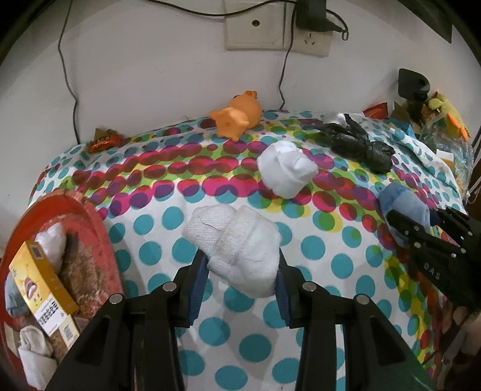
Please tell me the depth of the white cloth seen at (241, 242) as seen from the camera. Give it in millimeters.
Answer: It's about 94 millimeters away.
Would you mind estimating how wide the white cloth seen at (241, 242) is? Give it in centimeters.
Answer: About 5.7 centimeters across.
